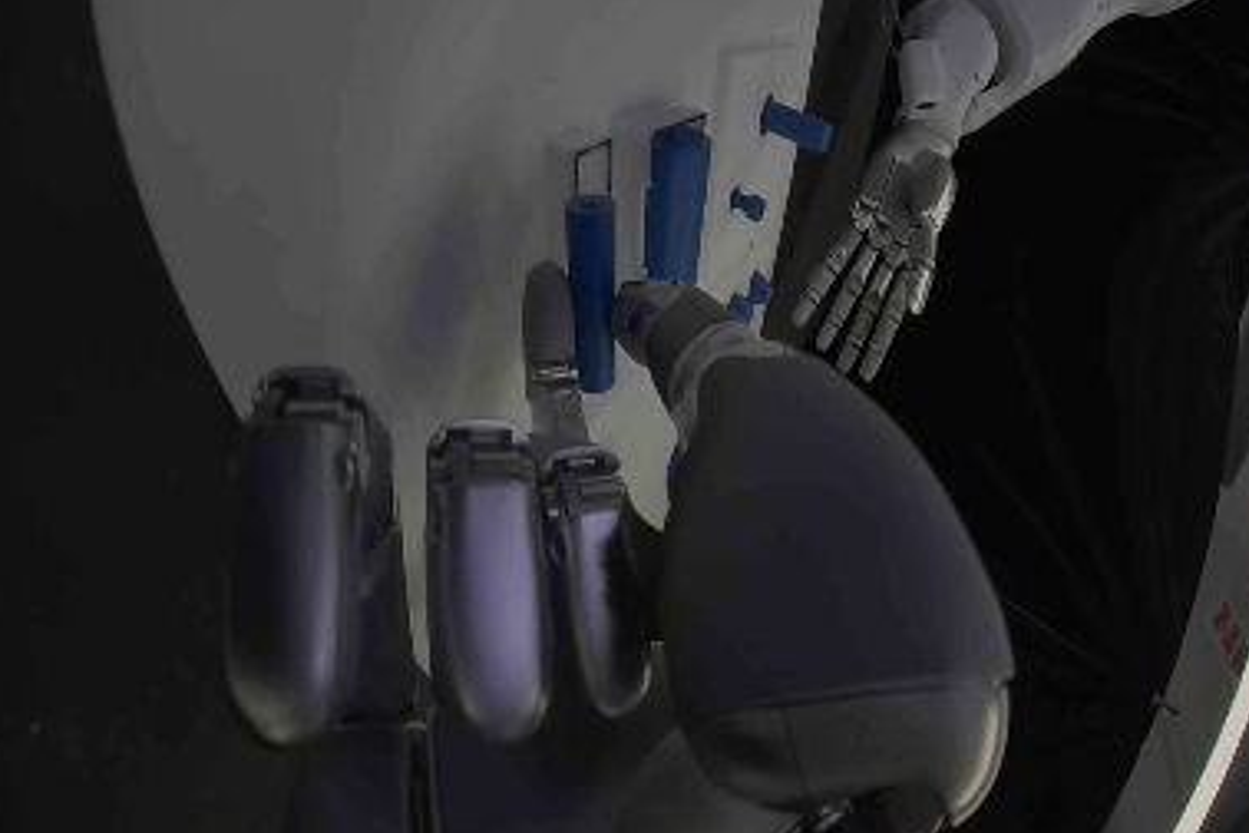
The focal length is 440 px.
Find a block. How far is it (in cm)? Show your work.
Position in the image: (675, 190)
Edges: (645, 196), (705, 203)
Apparent size = √((705 - 645)² + (203 - 196)²) = 60 px
Real size ≈ 2.4 cm
Depth = focal length · real size / apparent size = 440 · 2.4 / 60 = 17.6 cm
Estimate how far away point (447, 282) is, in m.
0.129
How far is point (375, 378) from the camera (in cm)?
11.7
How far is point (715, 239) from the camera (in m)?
0.269
